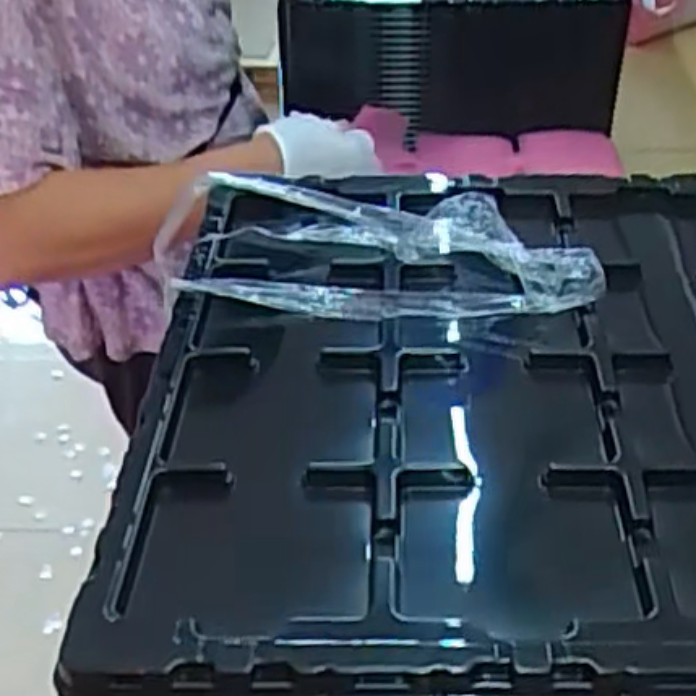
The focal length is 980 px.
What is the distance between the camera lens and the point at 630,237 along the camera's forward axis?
24.90 inches

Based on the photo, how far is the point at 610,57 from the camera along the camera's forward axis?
3.217 feet

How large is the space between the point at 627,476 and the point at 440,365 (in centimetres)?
11.8

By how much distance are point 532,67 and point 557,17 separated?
53 millimetres

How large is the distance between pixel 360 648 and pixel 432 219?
283 millimetres

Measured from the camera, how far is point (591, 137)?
102.1 centimetres

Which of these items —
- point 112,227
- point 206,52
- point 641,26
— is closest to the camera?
point 112,227

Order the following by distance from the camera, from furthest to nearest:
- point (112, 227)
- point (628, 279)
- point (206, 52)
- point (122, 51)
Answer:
point (206, 52) > point (122, 51) > point (112, 227) > point (628, 279)

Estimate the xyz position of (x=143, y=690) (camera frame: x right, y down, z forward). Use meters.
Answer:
(-0.072, 0.121, 0.351)

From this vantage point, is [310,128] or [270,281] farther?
[310,128]

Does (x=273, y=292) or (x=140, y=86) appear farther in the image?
(x=140, y=86)

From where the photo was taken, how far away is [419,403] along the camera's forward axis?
47.1 centimetres

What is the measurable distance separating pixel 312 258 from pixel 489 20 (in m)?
0.502

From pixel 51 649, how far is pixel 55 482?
1.247ft

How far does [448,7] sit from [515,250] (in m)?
0.496

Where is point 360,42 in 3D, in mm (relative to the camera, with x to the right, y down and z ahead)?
(13, -302, 972)

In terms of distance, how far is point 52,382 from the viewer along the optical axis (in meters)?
2.233

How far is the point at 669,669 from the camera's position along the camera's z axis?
338mm

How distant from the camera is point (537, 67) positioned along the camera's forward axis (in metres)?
0.986

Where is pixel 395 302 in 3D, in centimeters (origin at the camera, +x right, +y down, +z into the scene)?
(2.6, -2.5, 53.3)

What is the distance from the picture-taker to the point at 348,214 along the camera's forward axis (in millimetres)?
593

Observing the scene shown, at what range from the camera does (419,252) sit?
568 mm

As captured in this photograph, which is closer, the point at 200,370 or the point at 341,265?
the point at 200,370
